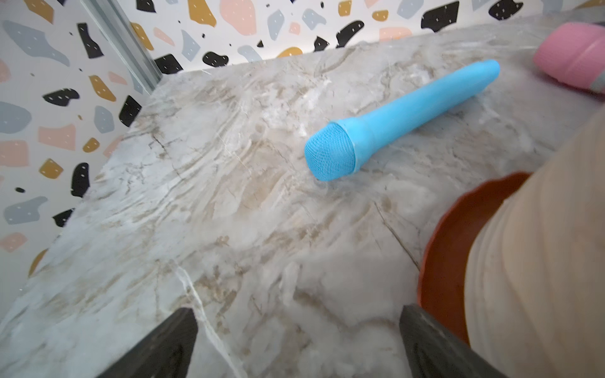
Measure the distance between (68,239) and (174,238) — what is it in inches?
4.83

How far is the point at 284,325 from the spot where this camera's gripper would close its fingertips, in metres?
0.062

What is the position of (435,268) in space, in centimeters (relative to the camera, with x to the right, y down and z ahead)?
(9.4, 4.6, 14.5)

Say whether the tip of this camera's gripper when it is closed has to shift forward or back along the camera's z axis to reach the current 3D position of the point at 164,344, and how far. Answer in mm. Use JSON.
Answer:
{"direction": "back", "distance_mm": 23}

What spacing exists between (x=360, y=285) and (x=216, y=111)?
284 millimetres

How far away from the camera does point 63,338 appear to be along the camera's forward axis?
16.4cm

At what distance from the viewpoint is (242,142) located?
0.259 meters

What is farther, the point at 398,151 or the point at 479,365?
the point at 398,151

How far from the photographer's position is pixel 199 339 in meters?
0.150

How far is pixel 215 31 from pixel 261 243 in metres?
0.373

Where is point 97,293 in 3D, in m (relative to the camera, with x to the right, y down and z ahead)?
(-0.172, 0.077, 0.181)

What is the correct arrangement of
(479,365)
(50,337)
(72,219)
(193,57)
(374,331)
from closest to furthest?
(479,365)
(374,331)
(50,337)
(72,219)
(193,57)

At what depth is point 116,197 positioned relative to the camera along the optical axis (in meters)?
0.241

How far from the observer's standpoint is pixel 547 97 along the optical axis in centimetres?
22.4

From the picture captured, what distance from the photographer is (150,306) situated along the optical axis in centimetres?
16.8

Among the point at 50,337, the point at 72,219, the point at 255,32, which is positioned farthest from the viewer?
the point at 255,32

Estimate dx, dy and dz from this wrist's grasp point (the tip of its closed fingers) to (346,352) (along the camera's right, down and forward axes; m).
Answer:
(0.031, 0.041, 0.039)

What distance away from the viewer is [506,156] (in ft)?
0.631

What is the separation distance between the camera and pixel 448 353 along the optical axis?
66 mm

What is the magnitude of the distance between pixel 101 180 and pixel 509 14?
0.651m

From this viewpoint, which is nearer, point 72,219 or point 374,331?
point 374,331

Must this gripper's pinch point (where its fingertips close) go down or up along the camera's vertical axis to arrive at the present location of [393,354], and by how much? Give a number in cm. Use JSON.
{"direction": "down", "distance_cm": 4.0}

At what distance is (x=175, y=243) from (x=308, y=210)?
0.416 feet

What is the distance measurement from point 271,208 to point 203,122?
18.0 cm

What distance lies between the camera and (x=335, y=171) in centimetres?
18.2

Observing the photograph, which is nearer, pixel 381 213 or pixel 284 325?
pixel 284 325

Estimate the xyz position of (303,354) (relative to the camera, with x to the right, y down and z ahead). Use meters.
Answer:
(0.004, 0.095, 0.136)
